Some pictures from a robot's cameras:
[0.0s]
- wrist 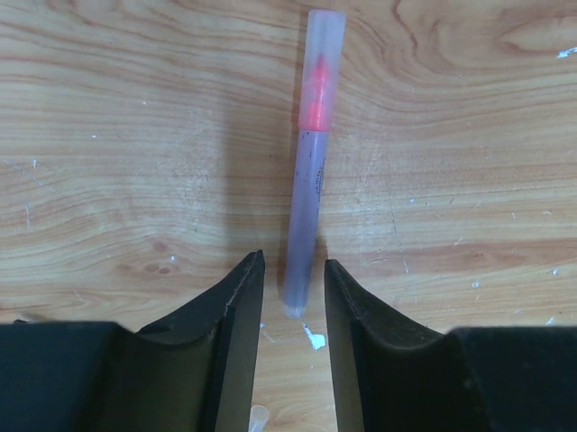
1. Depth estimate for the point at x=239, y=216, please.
About 5.8 in.
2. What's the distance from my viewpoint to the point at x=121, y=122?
I'd say 5.1 in.
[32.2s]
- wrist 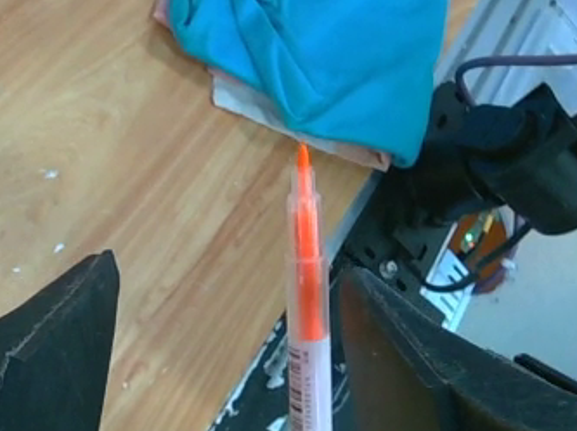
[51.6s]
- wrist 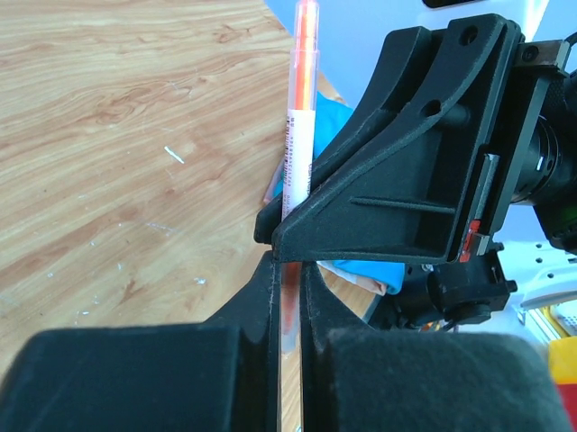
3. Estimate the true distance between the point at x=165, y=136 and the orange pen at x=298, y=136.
About 12.4 in, straight-line.
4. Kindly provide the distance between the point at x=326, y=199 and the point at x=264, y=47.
21.0 in
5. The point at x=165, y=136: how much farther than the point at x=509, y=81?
By about 9.7 in.
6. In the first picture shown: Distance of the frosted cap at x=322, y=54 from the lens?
Roughly 4.8 in from the viewpoint.
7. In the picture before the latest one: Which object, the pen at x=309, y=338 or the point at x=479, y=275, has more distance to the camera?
The point at x=479, y=275, by depth.
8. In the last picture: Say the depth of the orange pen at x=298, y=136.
The depth is 4.7 in.
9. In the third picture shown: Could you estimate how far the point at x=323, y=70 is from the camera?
Maybe 27.5 in.
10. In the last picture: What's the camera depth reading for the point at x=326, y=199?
5.0 in from the camera.
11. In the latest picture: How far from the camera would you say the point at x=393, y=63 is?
Around 6.3 in.
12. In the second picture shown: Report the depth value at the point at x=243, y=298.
Close to 17.1 in.
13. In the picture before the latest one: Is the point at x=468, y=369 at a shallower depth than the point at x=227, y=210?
Yes
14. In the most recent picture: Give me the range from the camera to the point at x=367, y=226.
The point at x=367, y=226 sits about 5.6 in away.
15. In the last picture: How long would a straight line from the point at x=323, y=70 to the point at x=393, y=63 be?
I get 23.0 in.
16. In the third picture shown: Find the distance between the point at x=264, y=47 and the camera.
It's about 22.8 in away.
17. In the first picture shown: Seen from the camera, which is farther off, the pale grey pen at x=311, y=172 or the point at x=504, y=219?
The point at x=504, y=219, by depth.
